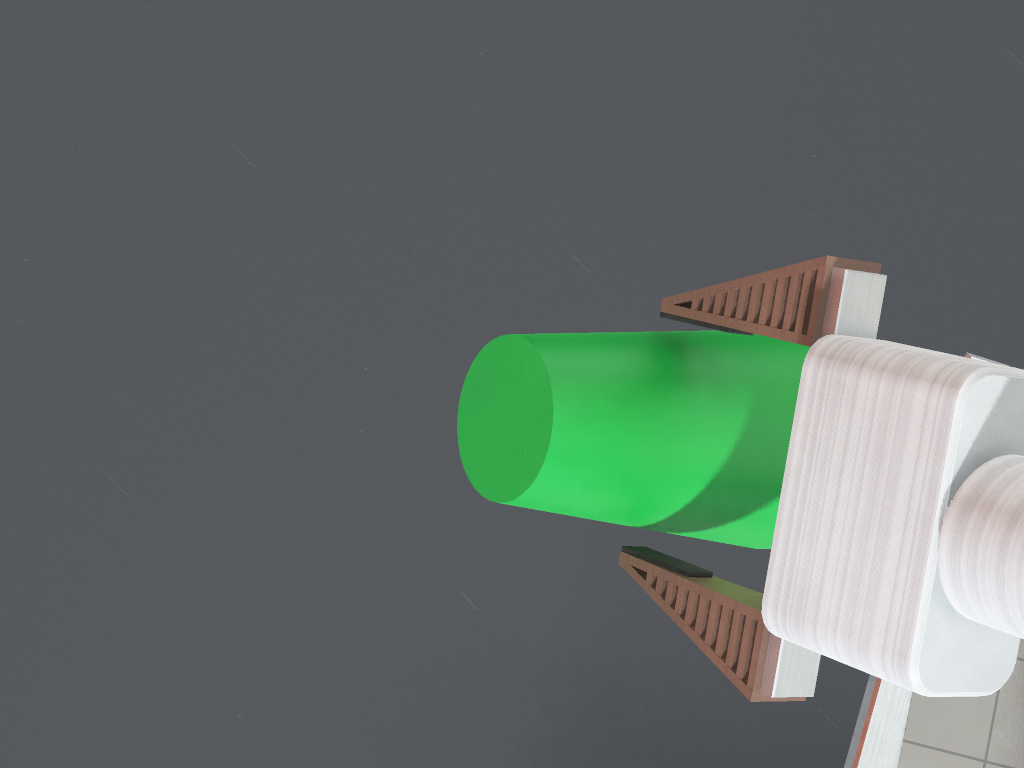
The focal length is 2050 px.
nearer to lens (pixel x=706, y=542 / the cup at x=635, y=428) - The cup at x=635, y=428
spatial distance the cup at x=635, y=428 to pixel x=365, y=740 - 3.4 ft
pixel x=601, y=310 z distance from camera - 5.5 ft
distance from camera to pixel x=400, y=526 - 5.4 ft
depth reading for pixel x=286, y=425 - 5.4 ft
